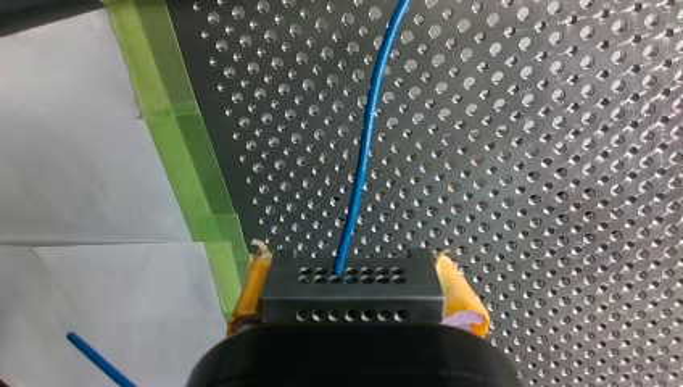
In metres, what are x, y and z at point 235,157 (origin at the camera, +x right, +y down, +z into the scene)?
(-0.092, -0.042, 0.412)

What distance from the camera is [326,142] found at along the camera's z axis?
394mm

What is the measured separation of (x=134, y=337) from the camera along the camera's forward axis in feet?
1.76

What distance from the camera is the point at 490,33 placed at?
34.1cm

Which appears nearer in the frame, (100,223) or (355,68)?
(355,68)

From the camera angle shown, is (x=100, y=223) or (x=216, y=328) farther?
(x=216, y=328)

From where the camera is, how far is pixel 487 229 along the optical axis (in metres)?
0.41

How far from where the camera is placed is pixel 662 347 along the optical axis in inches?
17.03

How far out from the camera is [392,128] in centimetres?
38.1

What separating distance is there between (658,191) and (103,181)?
465 millimetres

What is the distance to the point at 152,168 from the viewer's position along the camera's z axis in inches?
16.93

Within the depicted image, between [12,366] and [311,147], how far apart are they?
19.60 inches

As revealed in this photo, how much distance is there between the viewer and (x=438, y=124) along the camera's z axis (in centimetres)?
37.4

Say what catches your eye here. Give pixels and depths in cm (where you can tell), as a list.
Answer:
- perforated bench (522, 162): 37.7 cm
- dark grey connector (351, 292)

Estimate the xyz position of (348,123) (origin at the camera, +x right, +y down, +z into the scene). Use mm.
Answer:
(4, -66, 384)

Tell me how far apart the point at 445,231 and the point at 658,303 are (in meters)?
0.19

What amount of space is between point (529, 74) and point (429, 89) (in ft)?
0.23

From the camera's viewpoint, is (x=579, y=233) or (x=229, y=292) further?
(x=229, y=292)
